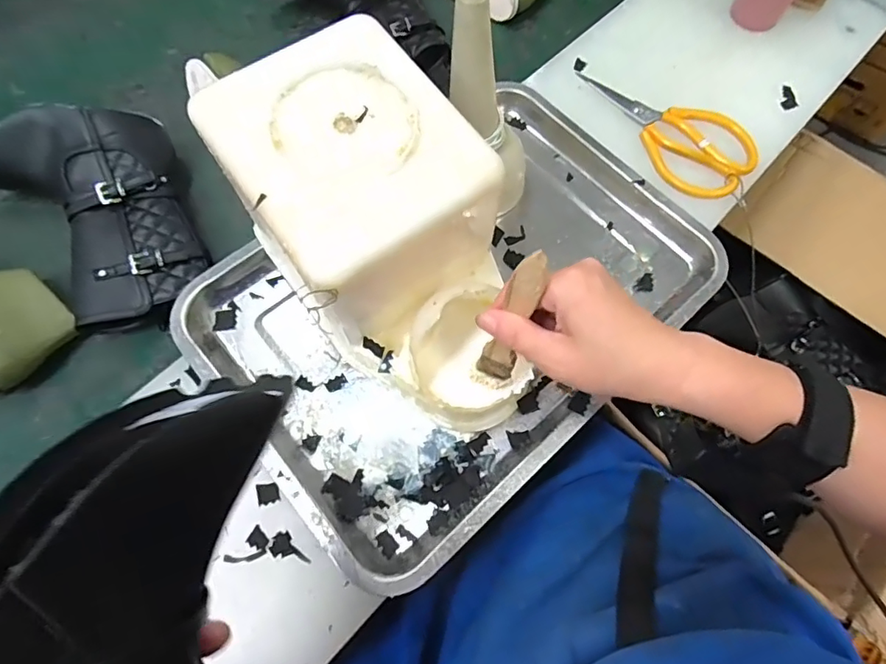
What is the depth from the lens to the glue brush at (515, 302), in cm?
30.6
